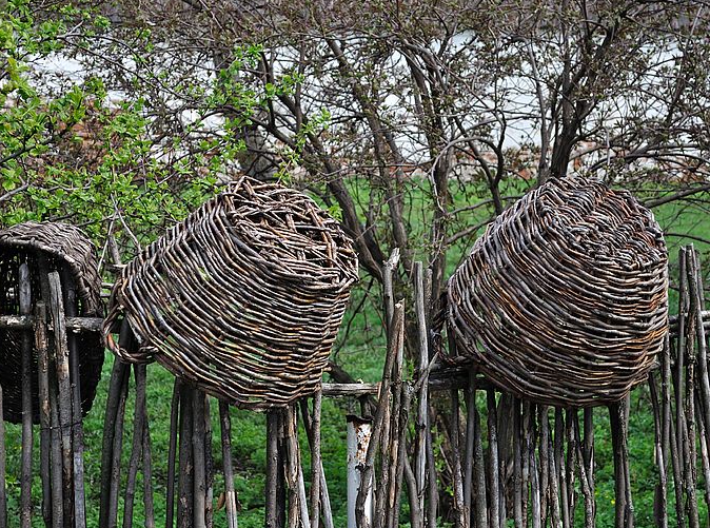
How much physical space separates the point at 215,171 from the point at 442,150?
1.39 meters

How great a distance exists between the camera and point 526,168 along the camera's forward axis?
10.5 meters

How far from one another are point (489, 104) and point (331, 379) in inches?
88.7

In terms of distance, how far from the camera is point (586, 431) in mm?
5955

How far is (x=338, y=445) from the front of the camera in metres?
12.7

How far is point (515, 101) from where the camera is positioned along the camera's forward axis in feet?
33.0

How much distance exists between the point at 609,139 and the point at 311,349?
4469mm

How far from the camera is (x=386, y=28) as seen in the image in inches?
370

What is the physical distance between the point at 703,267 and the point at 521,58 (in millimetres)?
1595

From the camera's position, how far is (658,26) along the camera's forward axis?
9.54m

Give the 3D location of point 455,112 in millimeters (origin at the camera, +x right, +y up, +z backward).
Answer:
(472, 712, -9350)

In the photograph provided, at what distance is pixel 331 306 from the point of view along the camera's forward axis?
500cm

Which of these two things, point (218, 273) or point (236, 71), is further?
point (236, 71)

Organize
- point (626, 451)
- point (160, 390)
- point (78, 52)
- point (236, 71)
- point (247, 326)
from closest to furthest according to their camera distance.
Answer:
point (247, 326), point (626, 451), point (236, 71), point (78, 52), point (160, 390)

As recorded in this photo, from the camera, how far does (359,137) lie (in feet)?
33.2

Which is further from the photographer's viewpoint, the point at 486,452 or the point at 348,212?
the point at 348,212

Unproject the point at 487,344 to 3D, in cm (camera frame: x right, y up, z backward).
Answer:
(35, -21, -524)

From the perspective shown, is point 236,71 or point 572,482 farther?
point 236,71

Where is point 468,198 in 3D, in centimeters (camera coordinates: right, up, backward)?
(60, 35, -1062)

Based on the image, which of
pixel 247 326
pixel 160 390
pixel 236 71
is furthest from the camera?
pixel 160 390

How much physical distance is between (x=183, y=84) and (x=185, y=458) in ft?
15.1

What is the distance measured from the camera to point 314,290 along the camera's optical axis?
193 inches

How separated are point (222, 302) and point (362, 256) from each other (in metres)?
5.95
